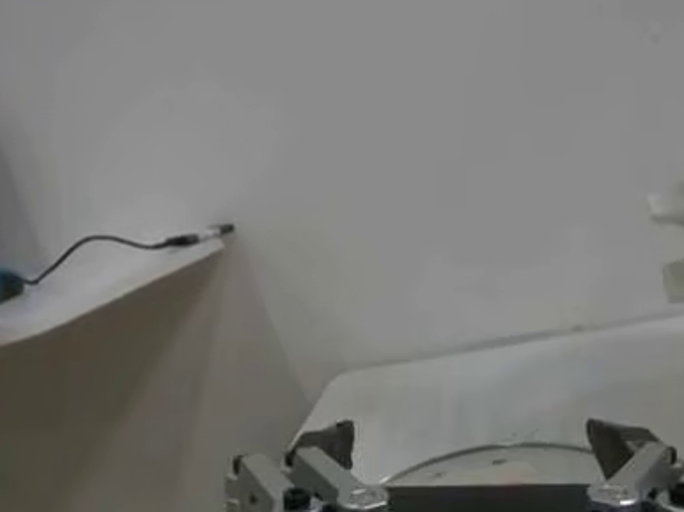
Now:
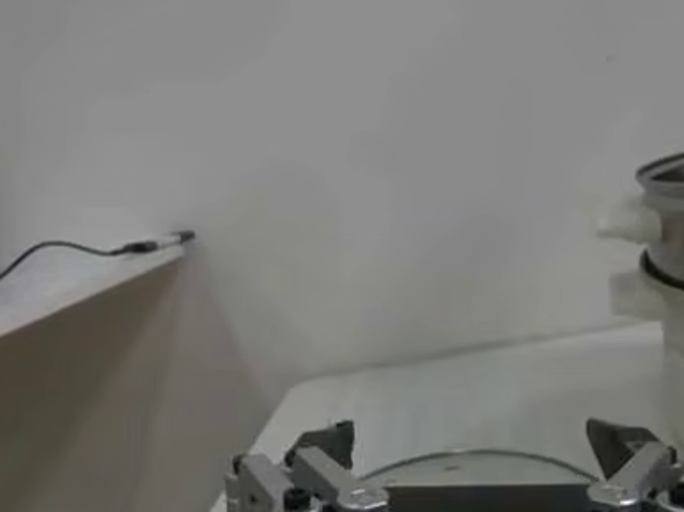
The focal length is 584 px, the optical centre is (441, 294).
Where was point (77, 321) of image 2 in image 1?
[121, 314]
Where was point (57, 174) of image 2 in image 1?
[100, 169]
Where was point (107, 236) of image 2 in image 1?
[150, 229]
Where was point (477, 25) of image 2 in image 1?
[518, 8]
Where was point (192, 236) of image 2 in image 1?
[231, 229]
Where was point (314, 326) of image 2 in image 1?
[353, 318]
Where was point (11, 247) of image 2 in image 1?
[59, 241]
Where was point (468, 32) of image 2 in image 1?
[509, 16]
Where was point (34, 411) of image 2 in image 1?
[81, 403]
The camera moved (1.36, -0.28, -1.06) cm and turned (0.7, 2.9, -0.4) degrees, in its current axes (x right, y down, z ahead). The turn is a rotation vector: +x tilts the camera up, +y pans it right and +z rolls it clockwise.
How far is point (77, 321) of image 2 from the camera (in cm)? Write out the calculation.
Same point in image 1: (121, 314)
Lens distortion: small
Without the rotation = (121, 314) rotated by (-0.7, -2.9, 0.4) degrees = (81, 319)
Parallax in x = 81 − 77 = 4 px, too small to triangulate
Estimated depth ≈ 78.0 cm
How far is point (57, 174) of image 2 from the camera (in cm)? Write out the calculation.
Same point in image 1: (100, 169)
Lens distortion: small
Without the rotation = (100, 169) rotated by (-0.7, -2.9, 0.4) degrees = (61, 170)
Parallax in x = 61 − 57 = 4 px, too small to triangulate
Estimated depth ≈ 73.3 cm
